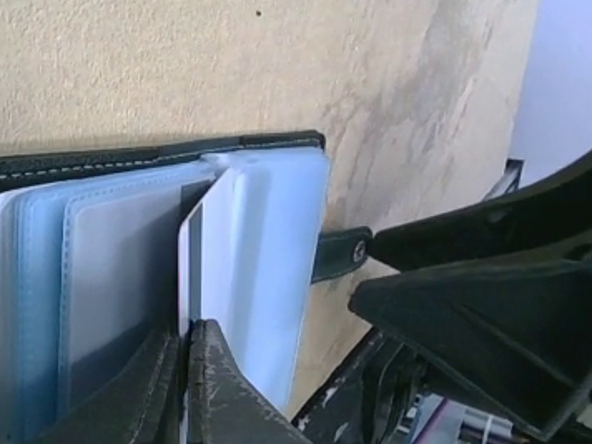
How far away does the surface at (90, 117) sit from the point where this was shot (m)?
0.133 m
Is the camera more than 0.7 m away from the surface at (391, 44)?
No
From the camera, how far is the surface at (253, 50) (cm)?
18.5 cm
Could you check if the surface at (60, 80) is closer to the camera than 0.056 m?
No
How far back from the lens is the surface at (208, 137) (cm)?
17.5 cm
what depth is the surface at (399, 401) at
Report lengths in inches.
15.7 in
